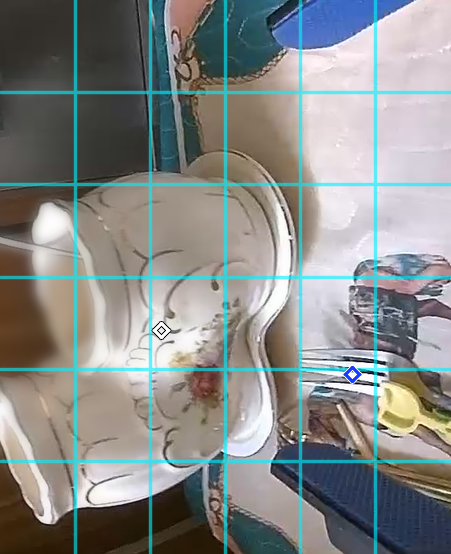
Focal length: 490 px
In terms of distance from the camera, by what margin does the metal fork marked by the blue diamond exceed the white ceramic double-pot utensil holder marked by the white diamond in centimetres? Approximately 4.1 cm.
